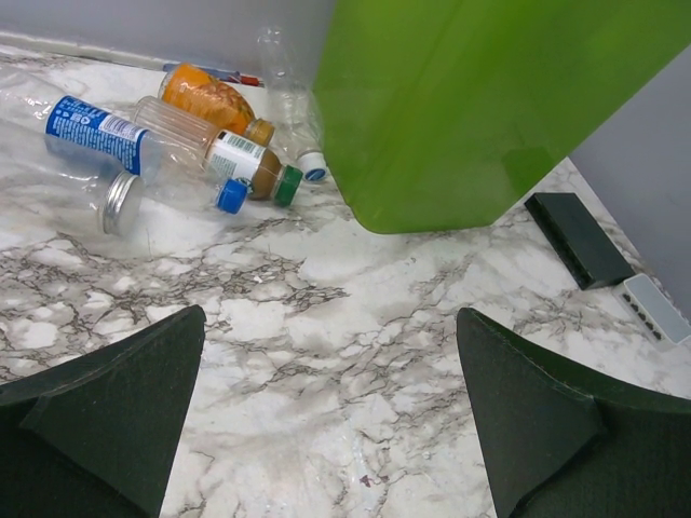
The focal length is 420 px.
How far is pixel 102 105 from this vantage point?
44.9 centimetres

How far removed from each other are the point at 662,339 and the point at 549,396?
2.028ft

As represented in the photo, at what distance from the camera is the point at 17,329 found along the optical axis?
11.82 inches

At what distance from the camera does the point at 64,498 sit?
76 mm

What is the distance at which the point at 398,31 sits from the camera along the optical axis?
374 mm

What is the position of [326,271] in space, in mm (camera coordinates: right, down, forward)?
(-23, 7, 434)

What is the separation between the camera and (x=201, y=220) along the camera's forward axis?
41.2cm

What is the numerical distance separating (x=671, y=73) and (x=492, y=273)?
1.615 feet

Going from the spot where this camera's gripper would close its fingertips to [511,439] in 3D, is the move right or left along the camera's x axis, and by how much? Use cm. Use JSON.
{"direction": "right", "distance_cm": 4.6}

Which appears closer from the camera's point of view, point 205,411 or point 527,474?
point 527,474

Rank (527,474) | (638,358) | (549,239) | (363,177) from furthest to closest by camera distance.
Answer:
(549,239)
(638,358)
(363,177)
(527,474)

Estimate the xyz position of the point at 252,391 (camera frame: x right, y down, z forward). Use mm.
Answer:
(-78, 101, 337)

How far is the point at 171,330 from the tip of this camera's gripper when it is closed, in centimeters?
5.2

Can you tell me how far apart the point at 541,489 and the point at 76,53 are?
622mm

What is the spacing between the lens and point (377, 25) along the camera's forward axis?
1.317 feet

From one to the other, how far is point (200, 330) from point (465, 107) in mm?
296

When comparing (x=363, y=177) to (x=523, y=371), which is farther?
(x=363, y=177)

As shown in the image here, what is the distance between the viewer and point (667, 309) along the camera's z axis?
1.936 feet

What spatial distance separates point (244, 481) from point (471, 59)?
35.3 cm

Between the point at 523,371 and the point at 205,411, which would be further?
the point at 205,411

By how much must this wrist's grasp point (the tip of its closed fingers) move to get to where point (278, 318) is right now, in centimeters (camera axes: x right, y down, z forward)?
(-5.7, 3.0, 23.3)

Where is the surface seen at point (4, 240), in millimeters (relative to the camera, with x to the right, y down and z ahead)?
(-273, -19, 332)

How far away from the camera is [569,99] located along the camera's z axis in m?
0.389

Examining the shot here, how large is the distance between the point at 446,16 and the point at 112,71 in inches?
15.20

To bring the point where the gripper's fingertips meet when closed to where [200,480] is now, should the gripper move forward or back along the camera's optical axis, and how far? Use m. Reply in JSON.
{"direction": "forward", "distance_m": 0.140}

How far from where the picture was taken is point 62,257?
0.341 meters

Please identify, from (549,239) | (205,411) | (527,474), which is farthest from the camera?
(549,239)
